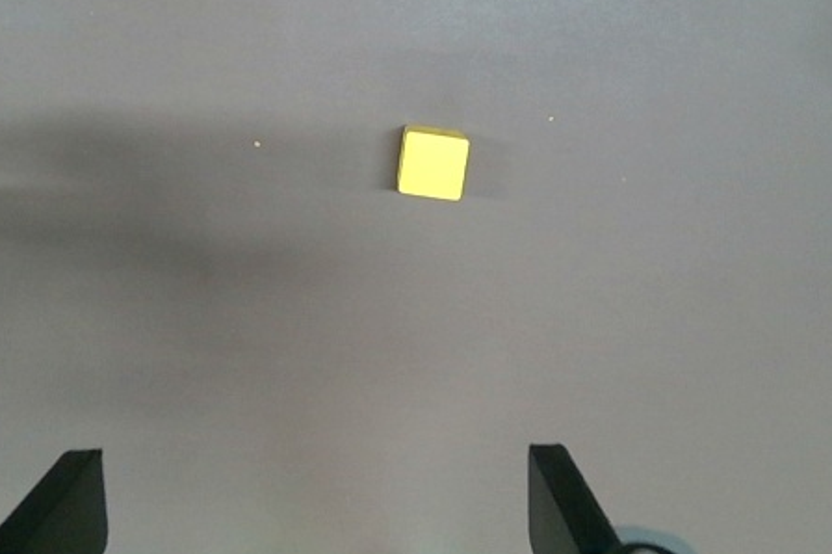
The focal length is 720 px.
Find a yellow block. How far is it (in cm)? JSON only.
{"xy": [431, 168], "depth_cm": 56.8}
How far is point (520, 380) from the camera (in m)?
0.659
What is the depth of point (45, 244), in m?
0.643
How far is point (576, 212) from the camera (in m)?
0.621
